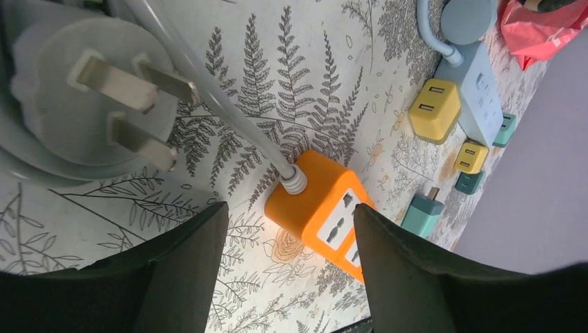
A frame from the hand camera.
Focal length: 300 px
Prompt: How much further away from here is the spot at pixel (557, 107) than the spot at pixel (186, 66)?
a: 0.61 m
b: 0.29 m
Response: a

Prompt: Which is nearer to the camera, would you say: the spot at pixel (90, 191) or the spot at pixel (570, 236)?
a: the spot at pixel (570, 236)
b: the spot at pixel (90, 191)
Response: b

Prompt: I need to know which of the spot at pixel (538, 127) and the spot at pixel (43, 127) is farther from the camera.
a: the spot at pixel (538, 127)
b: the spot at pixel (43, 127)
Response: a

Prompt: Tell me how far into the scene the spot at pixel (69, 103) sits, measured from the camera.
a: 0.01 m
b: 0.02 m
c: 0.03 m
d: 0.06 m
Response: d

